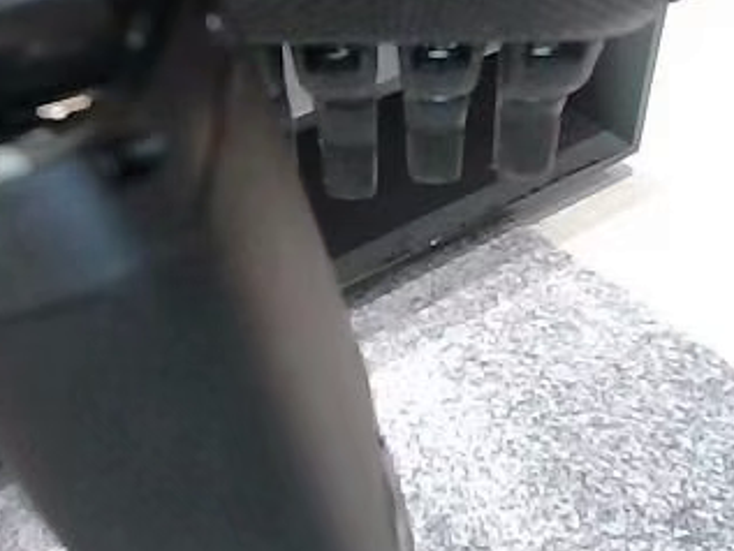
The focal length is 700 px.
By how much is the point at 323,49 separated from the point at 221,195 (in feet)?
0.166

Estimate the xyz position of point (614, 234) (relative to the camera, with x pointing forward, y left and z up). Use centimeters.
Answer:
(61.5, -21.9, 3.7)

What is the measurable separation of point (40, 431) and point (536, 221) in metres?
0.606

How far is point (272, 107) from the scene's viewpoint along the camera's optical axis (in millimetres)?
74

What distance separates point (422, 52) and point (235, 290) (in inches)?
2.40

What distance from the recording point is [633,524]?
0.438m

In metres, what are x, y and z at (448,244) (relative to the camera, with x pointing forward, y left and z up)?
(0.630, -0.073, 0.030)

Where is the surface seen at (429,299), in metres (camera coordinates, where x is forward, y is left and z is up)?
(0.587, -0.052, -0.019)

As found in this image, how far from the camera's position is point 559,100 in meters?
0.120

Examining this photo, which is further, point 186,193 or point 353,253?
point 353,253

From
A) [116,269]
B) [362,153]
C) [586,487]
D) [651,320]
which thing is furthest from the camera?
[651,320]

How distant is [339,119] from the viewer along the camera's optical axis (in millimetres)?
126

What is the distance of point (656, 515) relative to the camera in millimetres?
440

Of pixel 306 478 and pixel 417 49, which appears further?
pixel 417 49

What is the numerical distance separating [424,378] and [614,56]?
33.8cm

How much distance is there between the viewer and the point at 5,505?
50.3 centimetres

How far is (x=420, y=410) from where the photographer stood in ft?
1.682

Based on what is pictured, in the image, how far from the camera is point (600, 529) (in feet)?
1.440

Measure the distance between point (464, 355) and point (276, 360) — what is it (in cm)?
48.1

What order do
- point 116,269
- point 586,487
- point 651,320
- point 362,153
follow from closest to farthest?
point 116,269, point 362,153, point 586,487, point 651,320

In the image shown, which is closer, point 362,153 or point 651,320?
point 362,153

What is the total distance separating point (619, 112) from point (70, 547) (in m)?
0.651

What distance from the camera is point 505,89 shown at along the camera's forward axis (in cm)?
12.0
